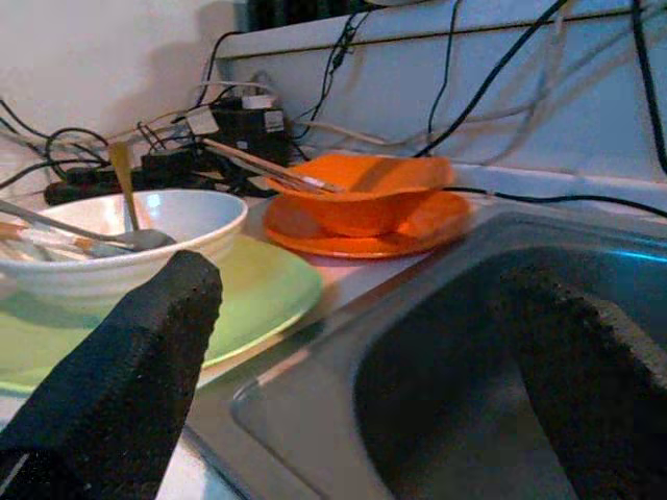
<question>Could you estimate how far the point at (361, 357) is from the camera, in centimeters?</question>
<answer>Its depth is about 25.1 cm.</answer>
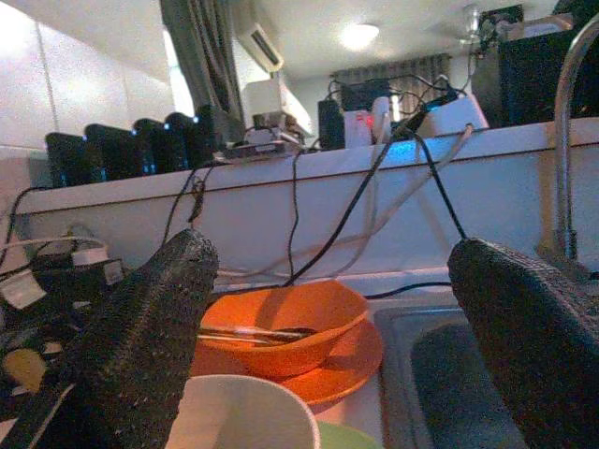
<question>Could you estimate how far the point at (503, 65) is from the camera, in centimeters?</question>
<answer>Its depth is about 60.3 cm.</answer>
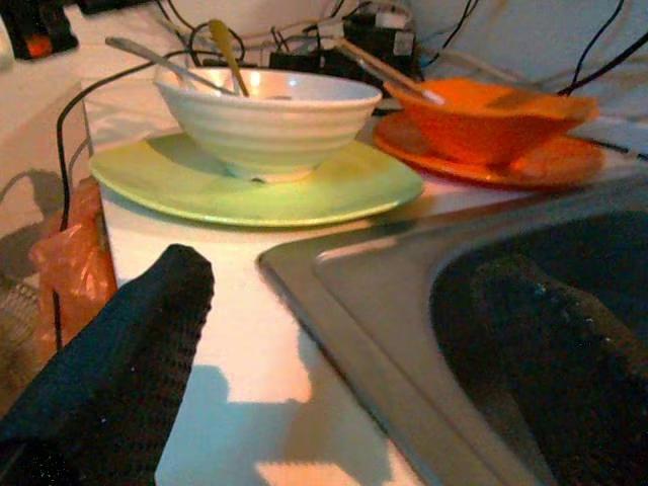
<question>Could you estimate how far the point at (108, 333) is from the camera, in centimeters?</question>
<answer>Its depth is about 6.5 cm.</answer>
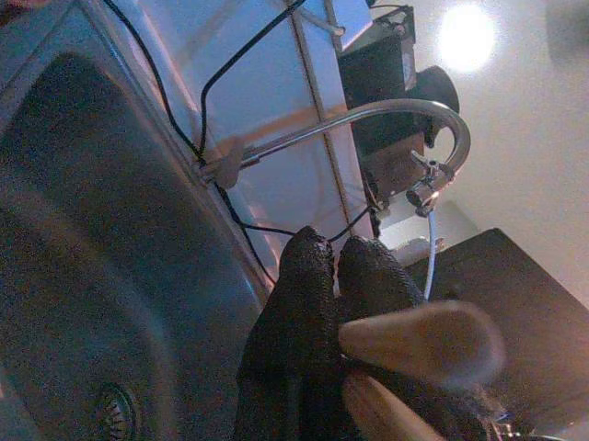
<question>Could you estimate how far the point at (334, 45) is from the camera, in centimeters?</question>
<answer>Its depth is about 45.1 cm.</answer>
